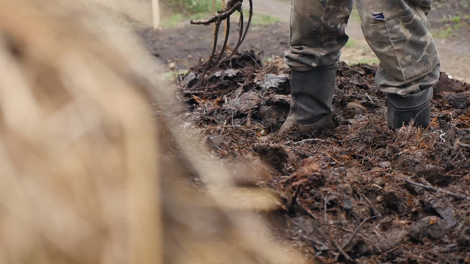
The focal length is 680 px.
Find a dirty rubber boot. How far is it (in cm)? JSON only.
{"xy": [311, 100], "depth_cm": 243.2}
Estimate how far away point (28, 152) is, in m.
1.70
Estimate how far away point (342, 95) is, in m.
2.56
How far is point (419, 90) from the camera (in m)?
2.26
